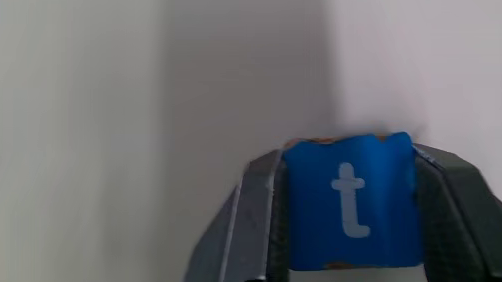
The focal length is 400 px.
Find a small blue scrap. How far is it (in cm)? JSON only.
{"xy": [353, 185], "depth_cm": 9.2}
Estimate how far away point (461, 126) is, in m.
0.106
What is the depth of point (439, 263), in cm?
7.3
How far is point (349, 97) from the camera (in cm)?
11.0
